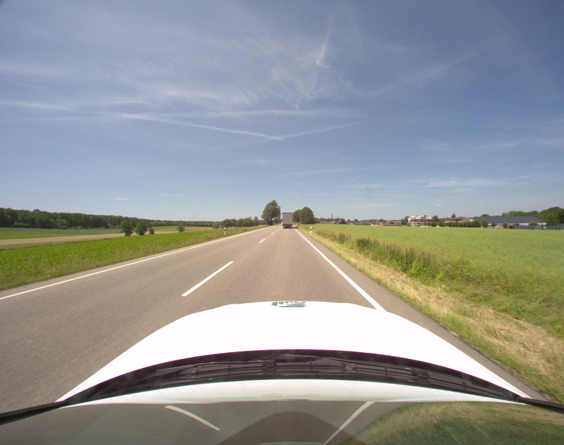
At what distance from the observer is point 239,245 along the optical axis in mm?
14640

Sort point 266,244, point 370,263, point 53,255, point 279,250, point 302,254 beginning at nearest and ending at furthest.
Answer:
1. point 370,263
2. point 302,254
3. point 279,250
4. point 266,244
5. point 53,255

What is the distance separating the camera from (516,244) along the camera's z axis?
1292 cm

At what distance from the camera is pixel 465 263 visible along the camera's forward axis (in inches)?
318

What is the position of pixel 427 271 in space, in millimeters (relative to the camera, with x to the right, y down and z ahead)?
(4661, 1620, 6948)

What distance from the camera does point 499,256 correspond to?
827 cm

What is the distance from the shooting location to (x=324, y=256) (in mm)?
9469

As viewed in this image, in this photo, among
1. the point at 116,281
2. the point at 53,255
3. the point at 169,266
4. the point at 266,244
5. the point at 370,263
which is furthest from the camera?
the point at 53,255

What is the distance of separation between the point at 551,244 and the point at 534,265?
12.4 meters

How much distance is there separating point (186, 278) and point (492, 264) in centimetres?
1017

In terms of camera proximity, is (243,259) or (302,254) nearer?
(243,259)

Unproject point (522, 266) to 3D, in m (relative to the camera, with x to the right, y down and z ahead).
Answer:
(6.94, 1.31, 6.19)

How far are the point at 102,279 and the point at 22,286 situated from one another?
157 centimetres

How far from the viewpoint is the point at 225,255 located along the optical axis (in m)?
9.91

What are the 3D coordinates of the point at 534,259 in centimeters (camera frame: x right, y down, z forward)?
(919, 138, 779)

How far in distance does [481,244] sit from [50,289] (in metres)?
18.9

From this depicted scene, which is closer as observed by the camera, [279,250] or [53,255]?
[279,250]

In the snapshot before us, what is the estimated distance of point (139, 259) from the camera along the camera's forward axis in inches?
362

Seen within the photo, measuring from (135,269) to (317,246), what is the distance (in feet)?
31.1

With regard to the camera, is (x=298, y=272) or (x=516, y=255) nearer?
(x=298, y=272)

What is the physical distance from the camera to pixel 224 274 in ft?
20.6

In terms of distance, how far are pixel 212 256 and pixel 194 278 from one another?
4.07 m

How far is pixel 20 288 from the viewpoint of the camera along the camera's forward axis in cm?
518
